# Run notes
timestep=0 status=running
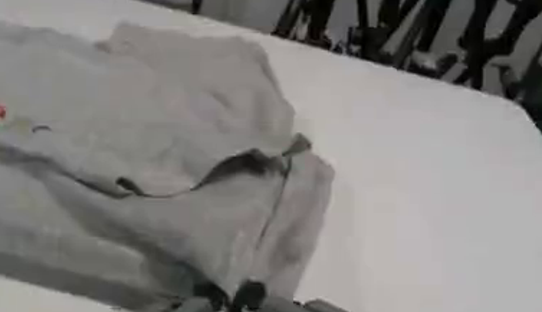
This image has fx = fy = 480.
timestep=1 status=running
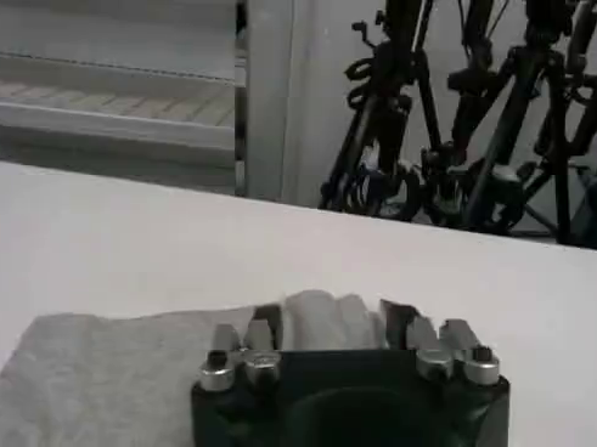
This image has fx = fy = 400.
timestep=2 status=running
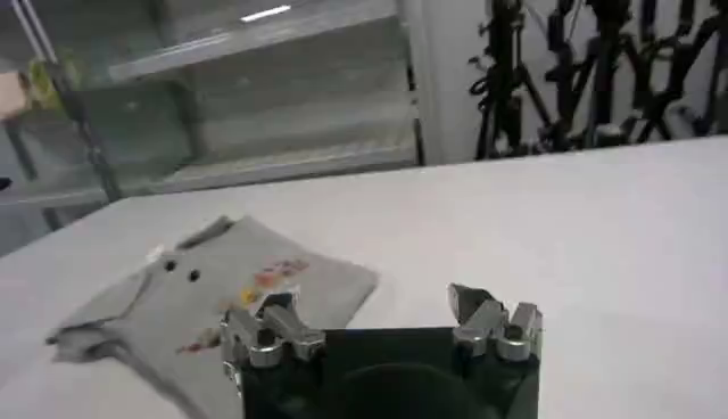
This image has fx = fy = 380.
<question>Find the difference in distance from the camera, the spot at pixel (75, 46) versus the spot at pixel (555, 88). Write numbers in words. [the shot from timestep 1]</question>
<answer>nineteen centimetres</answer>
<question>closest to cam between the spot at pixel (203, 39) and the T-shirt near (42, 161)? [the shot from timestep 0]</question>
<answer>the T-shirt near (42, 161)</answer>
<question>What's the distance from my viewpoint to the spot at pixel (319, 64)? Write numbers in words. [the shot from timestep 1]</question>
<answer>one hundred four centimetres</answer>
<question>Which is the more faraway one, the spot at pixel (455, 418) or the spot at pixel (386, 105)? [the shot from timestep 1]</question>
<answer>the spot at pixel (386, 105)</answer>
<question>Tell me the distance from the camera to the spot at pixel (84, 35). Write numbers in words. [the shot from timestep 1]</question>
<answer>ninety-nine centimetres</answer>
